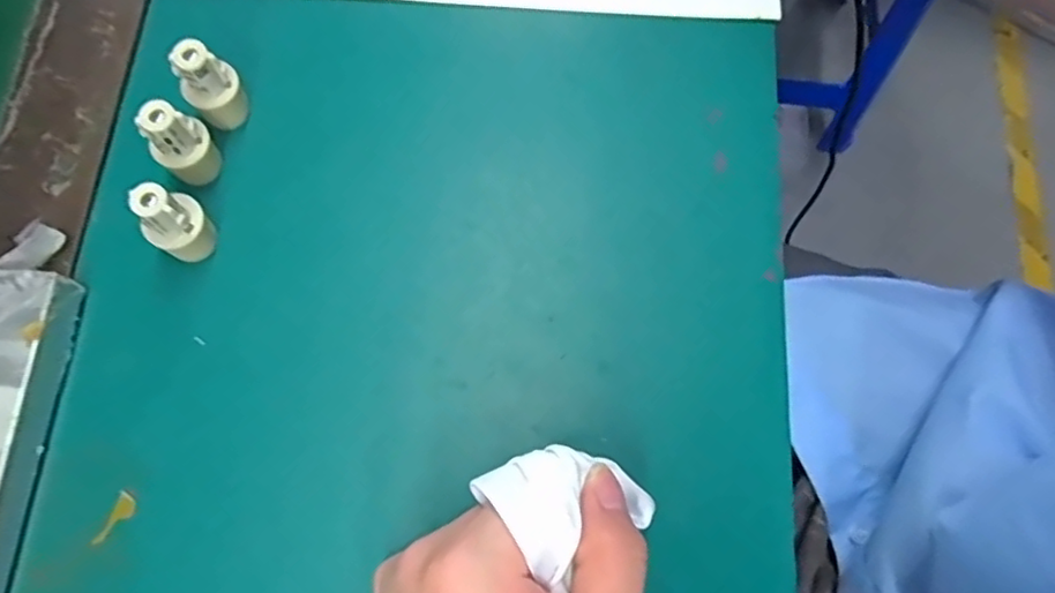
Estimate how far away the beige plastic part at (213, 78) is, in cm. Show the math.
Edges: (172, 48), (247, 118)
True span ≈ 4.4 cm
Apparent span = √((247 - 172)² + (118 - 48)²) = 103 px
Focal length ≈ 700 px
Depth = focal length × true span / apparent span = 700 × 4.4 / 103 = 29.9 cm
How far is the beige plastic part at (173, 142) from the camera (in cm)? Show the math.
Edges: (138, 110), (220, 171)
True span ≈ 4.3 cm
Apparent span = √((220 - 138)² + (171 - 110)²) = 102 px
Depth = focal length × true span / apparent span = 700 × 4.3 / 102 = 29.5 cm
